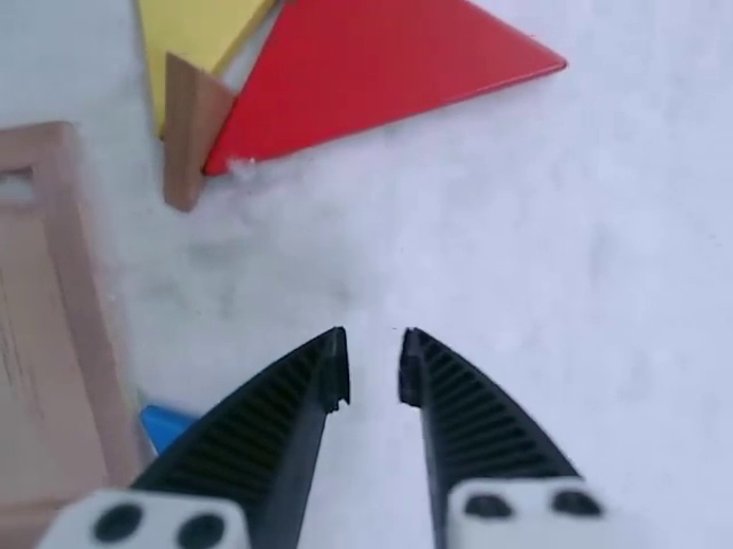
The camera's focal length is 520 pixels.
| depth to the point at (250, 196) | 14.8 centimetres |
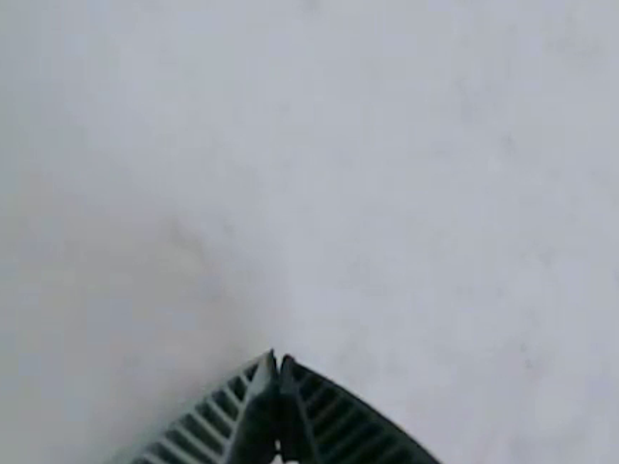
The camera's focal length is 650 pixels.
| depth to the point at (564, 165) | 11.8 centimetres |
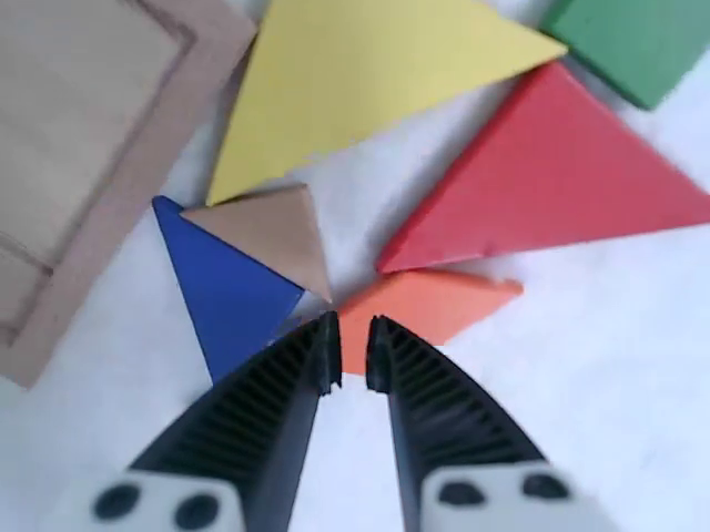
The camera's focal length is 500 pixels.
| depth to the point at (457, 201) | 13.7 centimetres |
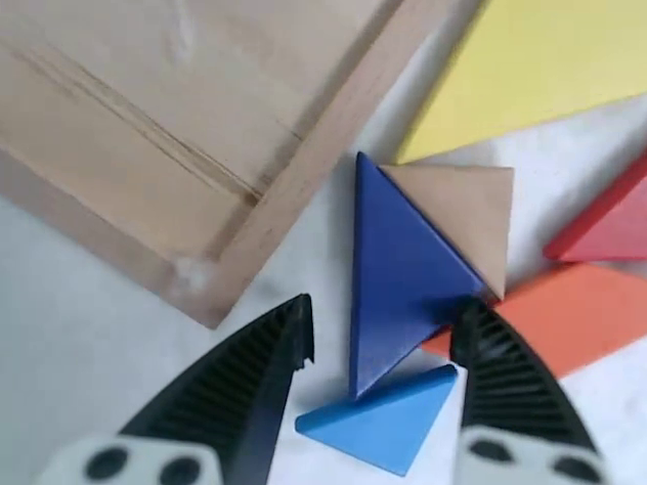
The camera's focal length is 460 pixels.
| depth to the point at (292, 96) | 12.4 centimetres |
